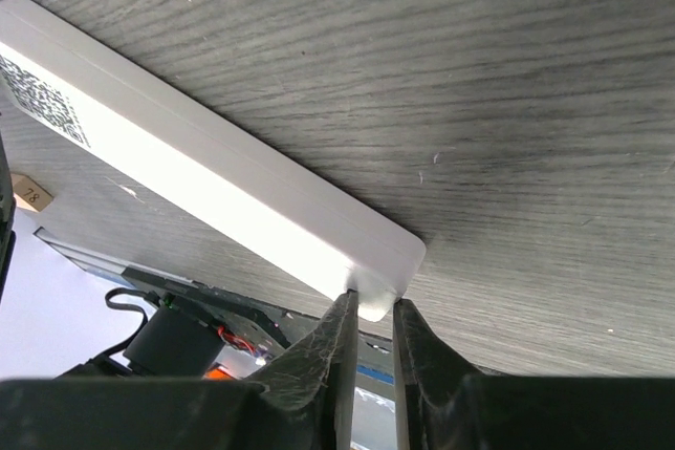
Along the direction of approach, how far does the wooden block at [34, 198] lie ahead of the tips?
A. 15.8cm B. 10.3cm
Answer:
A
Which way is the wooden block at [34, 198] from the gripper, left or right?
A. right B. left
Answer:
B
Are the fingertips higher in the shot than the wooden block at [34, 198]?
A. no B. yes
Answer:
A
